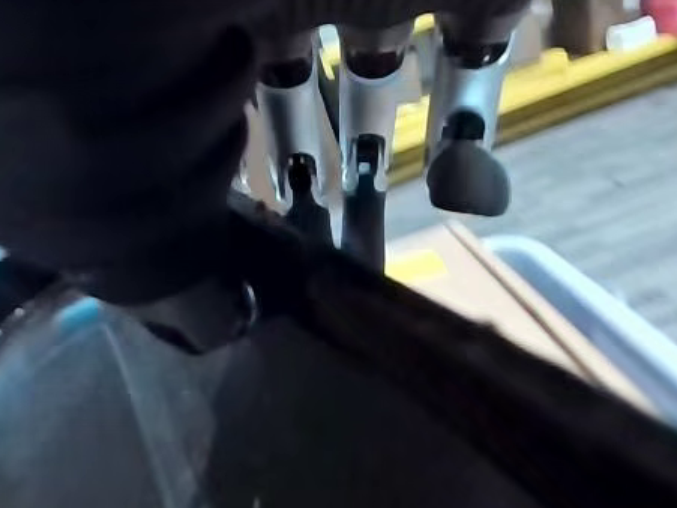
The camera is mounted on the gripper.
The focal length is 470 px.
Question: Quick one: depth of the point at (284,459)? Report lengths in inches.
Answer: approx. 3in

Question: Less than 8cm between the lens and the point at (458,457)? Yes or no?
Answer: yes

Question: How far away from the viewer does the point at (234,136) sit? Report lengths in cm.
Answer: approx. 6cm

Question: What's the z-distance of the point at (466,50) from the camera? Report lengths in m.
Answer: approx. 0.11m

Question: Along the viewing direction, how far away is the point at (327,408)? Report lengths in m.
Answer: approx. 0.07m

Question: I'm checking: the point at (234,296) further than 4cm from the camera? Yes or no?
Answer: yes

